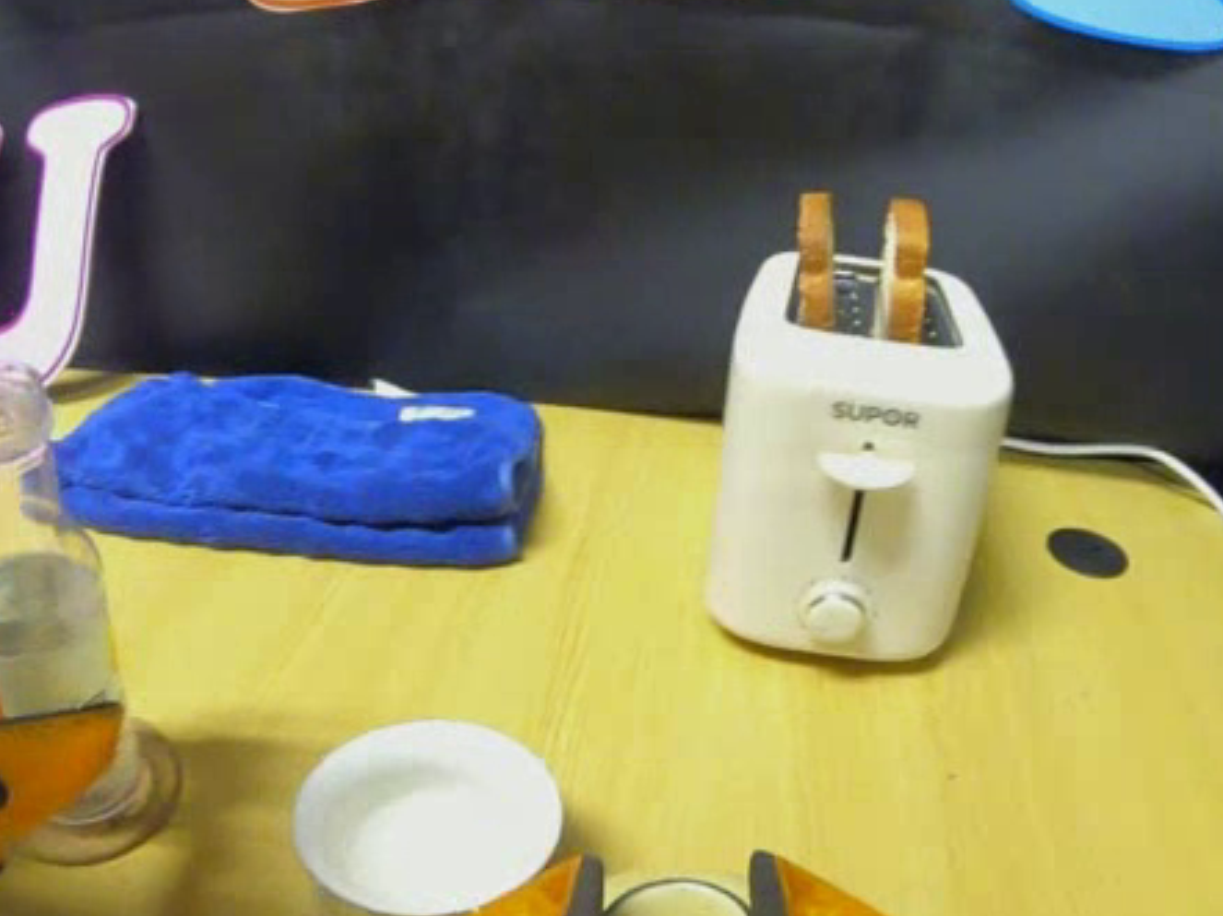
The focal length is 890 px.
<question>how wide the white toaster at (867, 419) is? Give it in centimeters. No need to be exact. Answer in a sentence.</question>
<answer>The width across the white toaster at (867, 419) works out to 12 cm.</answer>
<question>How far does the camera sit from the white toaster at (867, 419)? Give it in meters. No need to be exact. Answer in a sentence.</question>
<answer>The camera sees the white toaster at (867, 419) at a depth of 0.36 m.</answer>
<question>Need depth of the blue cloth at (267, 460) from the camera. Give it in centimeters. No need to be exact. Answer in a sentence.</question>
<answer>The blue cloth at (267, 460) lies at roughly 53 cm from the camera.</answer>
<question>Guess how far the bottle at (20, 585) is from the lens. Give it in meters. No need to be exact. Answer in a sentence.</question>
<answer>From where the picture was taken, the bottle at (20, 585) is about 0.22 m away.</answer>
